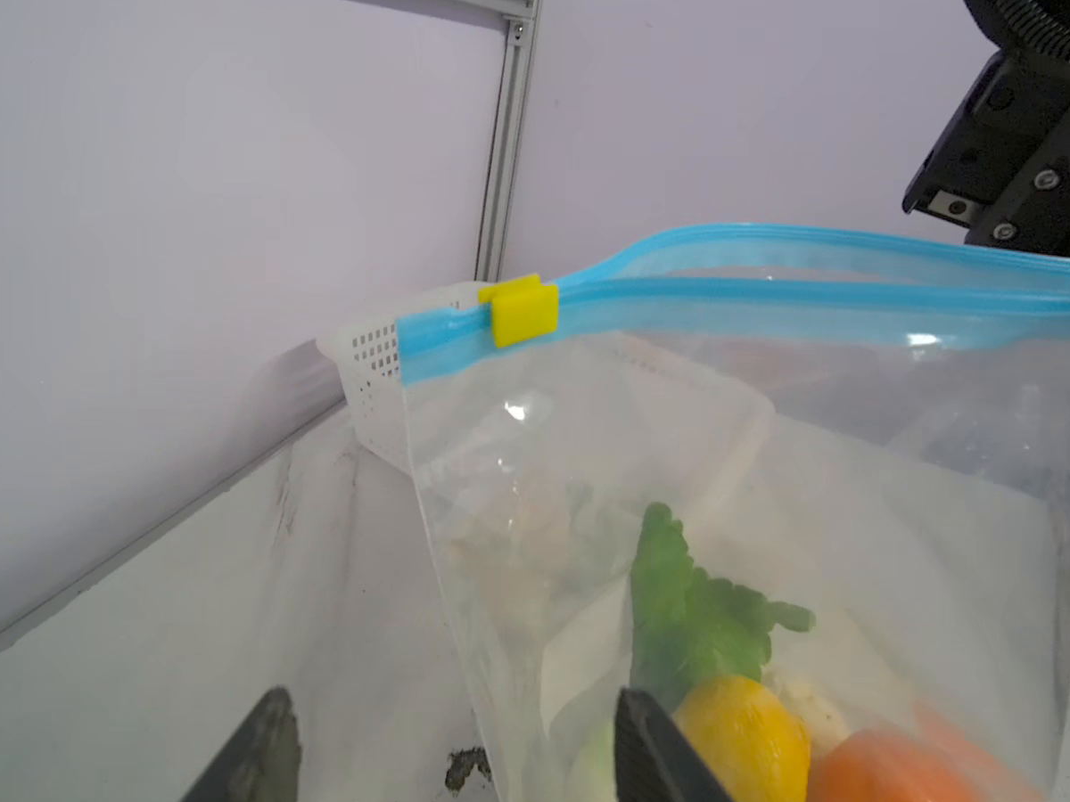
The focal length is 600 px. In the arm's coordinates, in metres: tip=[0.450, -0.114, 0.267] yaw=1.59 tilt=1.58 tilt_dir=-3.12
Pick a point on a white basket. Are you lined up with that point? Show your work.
White basket: at (375, 422)
Going straight down, the gripper lands: below the image
Gap right in the image ≈ -0.055 m
Gap up in the image ≈ 0.399 m
Image right, in the arm's axes = (cos(yaw), sin(yaw)) = (cos(1.59), sin(1.59)) = (-0.019, 1.000)
Image up, in the arm's axes = (-sin(yaw), cos(yaw)) = (-1.000, -0.019)
Move = gap right × image right + gap up × image up = -0.055 × (-0.019, 1.000) + 0.399 × (-1.000, -0.019) = (-0.398, -0.063) m
Target = tip + move = (0.450, -0.114) + (-0.398, -0.063) = (0.052, -0.177) m
Length of the move = √((-0.398)² + (-0.063)²) = 0.403 m
Lined up (within 0.02 m)? 0.403 ≥ 0.02, so no
